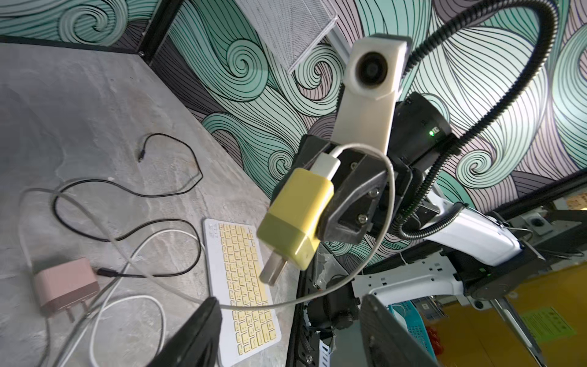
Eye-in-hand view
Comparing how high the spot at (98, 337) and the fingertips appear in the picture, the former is lower.
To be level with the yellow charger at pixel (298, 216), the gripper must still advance 0.026m.
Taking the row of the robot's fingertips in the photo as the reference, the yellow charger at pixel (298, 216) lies above it.
